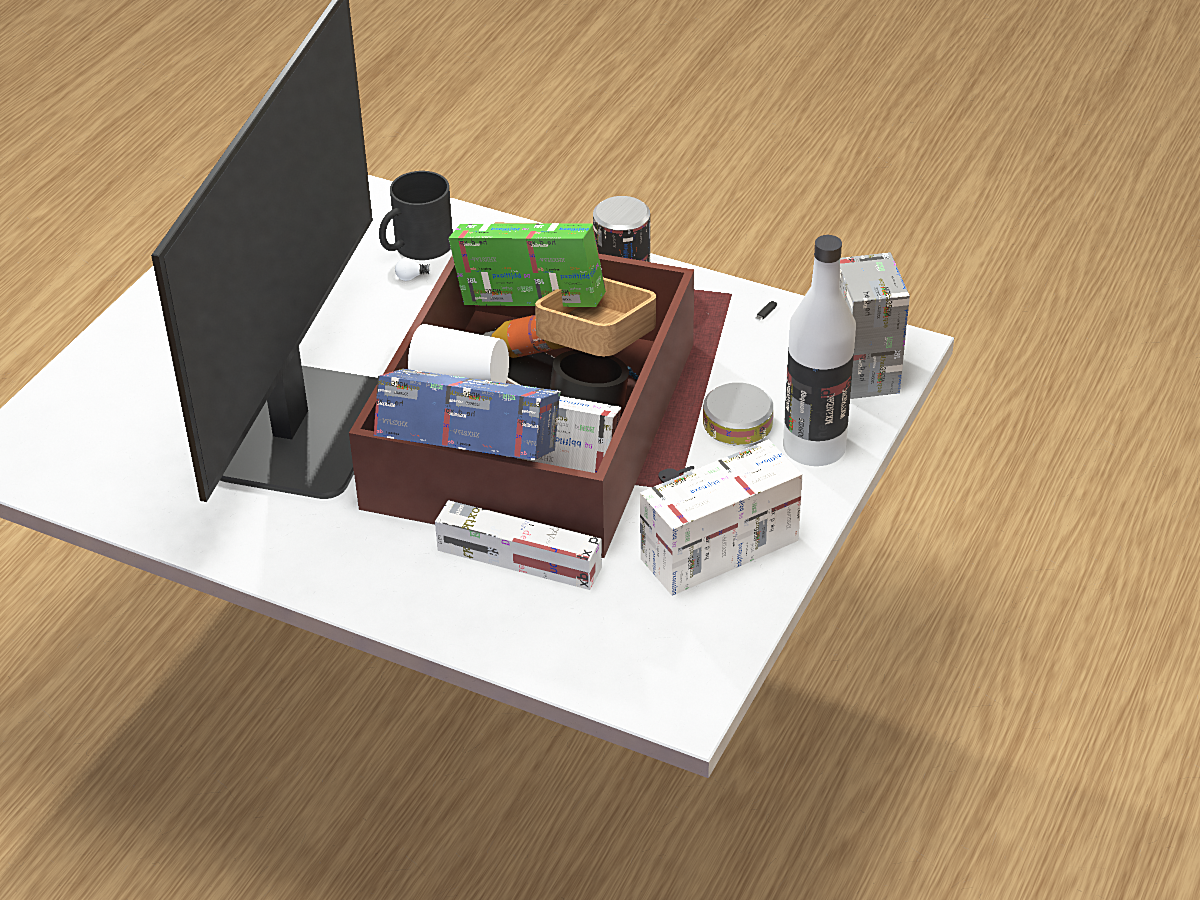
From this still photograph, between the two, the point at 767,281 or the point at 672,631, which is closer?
the point at 672,631

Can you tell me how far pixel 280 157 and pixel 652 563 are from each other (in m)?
0.613

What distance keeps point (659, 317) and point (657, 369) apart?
17.6 centimetres

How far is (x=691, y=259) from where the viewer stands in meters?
3.852

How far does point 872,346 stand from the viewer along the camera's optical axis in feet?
8.299

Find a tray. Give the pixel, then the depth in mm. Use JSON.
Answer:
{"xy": [599, 322], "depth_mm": 2550}

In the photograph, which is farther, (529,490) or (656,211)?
(656,211)

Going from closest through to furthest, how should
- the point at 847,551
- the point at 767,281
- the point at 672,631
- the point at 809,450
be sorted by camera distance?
the point at 672,631 → the point at 809,450 → the point at 847,551 → the point at 767,281

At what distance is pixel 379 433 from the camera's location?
236.2 cm

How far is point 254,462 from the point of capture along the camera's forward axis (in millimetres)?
2499

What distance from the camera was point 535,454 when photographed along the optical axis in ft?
7.581

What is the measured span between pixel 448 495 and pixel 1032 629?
3.744ft

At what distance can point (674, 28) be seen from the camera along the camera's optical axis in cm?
446.4

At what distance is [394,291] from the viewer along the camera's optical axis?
2.760 m

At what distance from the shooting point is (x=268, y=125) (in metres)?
2.270

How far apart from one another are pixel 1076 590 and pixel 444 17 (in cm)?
204.3

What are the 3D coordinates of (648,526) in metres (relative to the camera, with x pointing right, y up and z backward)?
(0.054, -0.085, -2.323)

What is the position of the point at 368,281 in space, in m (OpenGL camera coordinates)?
(-0.308, 0.224, -2.777)
